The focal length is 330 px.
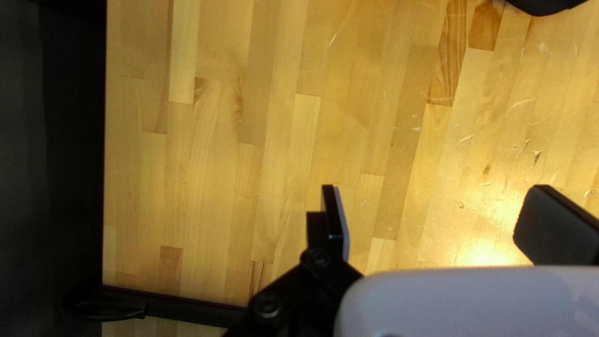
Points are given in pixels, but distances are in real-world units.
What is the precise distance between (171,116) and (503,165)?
1.241 feet

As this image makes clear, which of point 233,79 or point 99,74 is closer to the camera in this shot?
point 233,79

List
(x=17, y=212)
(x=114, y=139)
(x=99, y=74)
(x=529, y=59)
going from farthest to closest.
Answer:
1. (x=99, y=74)
2. (x=17, y=212)
3. (x=114, y=139)
4. (x=529, y=59)

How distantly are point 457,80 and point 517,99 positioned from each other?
6.7 cm

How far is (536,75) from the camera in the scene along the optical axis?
0.34m

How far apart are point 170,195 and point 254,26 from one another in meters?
0.22

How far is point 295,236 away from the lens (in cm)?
39.7

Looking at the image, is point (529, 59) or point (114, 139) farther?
point (114, 139)

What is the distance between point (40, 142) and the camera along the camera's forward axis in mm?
472

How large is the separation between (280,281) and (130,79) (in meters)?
0.35

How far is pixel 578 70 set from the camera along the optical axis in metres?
0.34

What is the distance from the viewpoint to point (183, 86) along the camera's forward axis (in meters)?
0.37

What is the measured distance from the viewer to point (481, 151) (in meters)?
0.36

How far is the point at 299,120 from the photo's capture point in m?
0.37

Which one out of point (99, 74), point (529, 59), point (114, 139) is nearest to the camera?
point (529, 59)

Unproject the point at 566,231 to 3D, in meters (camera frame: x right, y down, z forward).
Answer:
(0.101, 0.021, 0.123)

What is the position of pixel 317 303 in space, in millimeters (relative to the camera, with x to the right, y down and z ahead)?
(6, 40, 101)

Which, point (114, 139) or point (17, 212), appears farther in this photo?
point (17, 212)

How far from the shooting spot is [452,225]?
0.38 metres

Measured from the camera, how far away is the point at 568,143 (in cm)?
35.4

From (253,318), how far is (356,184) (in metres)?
0.30

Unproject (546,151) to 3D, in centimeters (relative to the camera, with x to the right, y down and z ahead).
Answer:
(27.2, -2.6, 35.7)

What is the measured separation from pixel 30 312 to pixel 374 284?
2.027 feet
